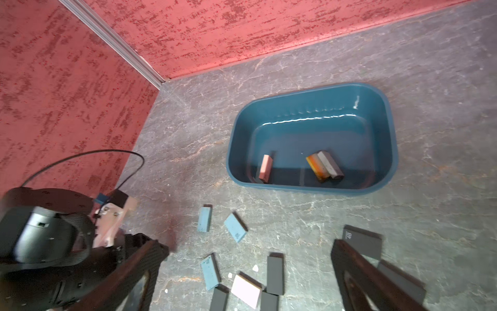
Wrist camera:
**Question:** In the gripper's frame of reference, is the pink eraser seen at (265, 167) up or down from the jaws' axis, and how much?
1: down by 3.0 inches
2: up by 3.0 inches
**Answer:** 1

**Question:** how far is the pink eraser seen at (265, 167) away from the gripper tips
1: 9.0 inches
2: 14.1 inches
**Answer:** 1

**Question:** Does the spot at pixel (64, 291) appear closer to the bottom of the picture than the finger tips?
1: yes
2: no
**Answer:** 1

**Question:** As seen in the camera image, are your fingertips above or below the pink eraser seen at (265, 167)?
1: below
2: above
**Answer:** 1

